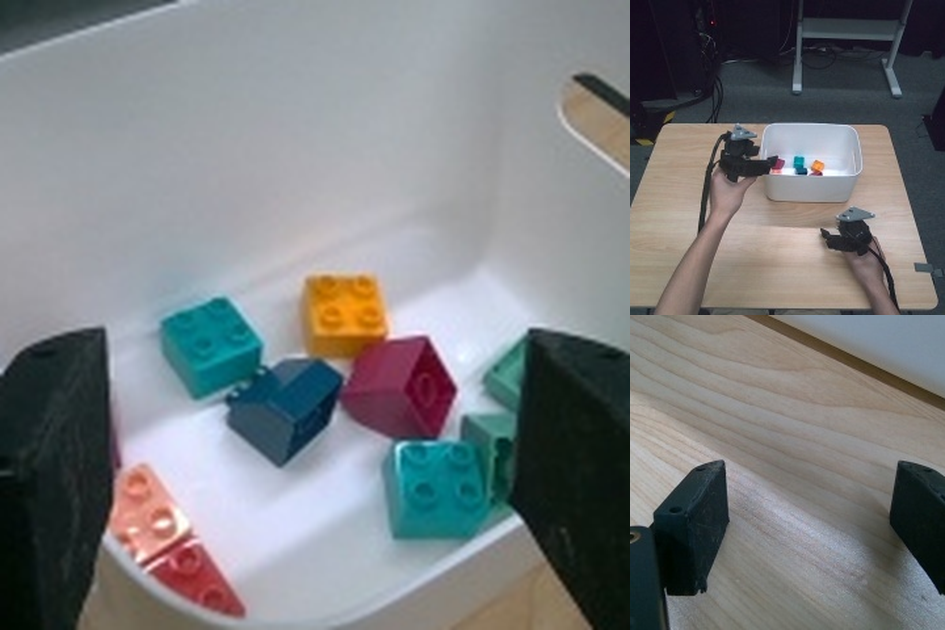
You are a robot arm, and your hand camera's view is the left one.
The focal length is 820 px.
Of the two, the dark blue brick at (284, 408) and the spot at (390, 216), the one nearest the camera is the dark blue brick at (284, 408).
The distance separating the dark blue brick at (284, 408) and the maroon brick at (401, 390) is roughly 47 millimeters.
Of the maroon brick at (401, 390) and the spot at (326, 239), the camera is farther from the spot at (326, 239).
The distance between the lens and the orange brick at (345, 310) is 349 millimeters.
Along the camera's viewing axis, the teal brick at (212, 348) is 321 millimeters out.
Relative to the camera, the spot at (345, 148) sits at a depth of 353 millimeters.
